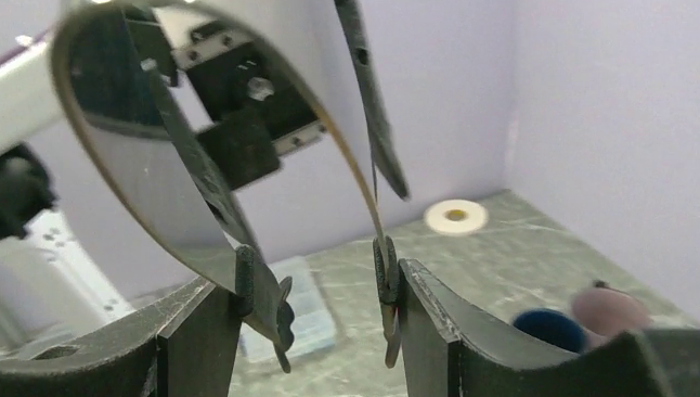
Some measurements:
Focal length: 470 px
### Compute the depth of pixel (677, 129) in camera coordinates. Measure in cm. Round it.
64 cm

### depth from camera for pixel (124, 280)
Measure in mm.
854 mm

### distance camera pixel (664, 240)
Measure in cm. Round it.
70 cm

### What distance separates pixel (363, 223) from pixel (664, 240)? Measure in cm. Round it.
51 cm

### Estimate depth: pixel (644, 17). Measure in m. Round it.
0.65 m

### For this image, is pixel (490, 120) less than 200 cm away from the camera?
Yes

